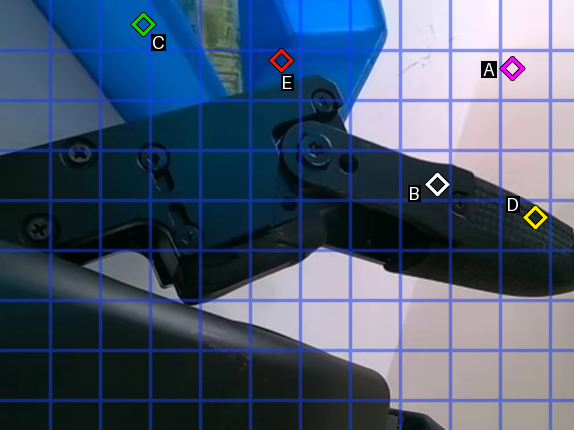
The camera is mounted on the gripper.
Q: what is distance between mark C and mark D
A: 168 millimeters
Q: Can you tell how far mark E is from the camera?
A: 364 millimeters
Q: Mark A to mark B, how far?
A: 1241 millimeters
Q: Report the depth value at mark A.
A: 1187 millimeters
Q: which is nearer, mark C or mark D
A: mark D
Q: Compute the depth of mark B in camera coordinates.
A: 92 millimeters
